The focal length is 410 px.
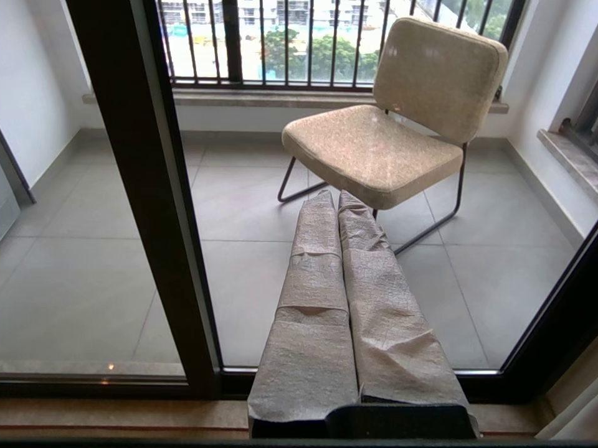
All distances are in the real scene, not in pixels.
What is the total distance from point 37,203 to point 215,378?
4.176 feet

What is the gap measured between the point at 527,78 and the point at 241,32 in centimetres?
139.0

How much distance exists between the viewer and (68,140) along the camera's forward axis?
2035 millimetres

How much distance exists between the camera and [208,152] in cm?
207.0

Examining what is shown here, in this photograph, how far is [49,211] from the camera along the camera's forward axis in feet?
5.741

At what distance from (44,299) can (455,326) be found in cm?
144.2

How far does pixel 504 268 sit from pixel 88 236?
65.01 inches

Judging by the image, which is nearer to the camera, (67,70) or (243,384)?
(243,384)

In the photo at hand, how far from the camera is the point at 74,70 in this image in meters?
1.960

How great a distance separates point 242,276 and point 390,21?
1.353 m

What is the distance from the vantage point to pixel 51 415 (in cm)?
112.5

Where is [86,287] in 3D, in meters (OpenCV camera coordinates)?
(-0.772, 0.233, 1.466)

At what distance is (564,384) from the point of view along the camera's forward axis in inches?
38.59

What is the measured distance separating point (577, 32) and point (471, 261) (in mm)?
1035

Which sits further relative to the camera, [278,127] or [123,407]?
[278,127]

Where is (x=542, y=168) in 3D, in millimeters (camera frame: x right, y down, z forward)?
(1096, -246, 1808)

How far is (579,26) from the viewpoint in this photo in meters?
1.611

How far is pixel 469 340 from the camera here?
132.1cm

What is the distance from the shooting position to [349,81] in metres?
2.067

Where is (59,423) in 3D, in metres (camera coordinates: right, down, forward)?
(-0.667, 0.557, 1.108)
